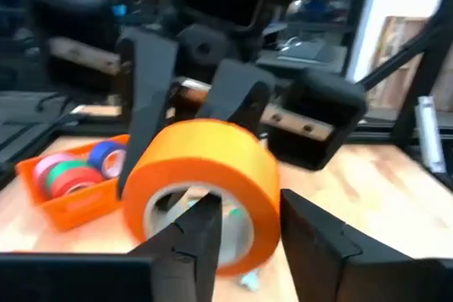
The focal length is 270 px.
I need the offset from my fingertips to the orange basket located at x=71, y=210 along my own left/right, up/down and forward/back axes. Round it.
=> Left: 8 in, down: 5 in and forward: 7 in
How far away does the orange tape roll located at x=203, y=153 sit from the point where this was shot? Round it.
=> ~3 in
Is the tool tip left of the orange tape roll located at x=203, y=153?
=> Nope
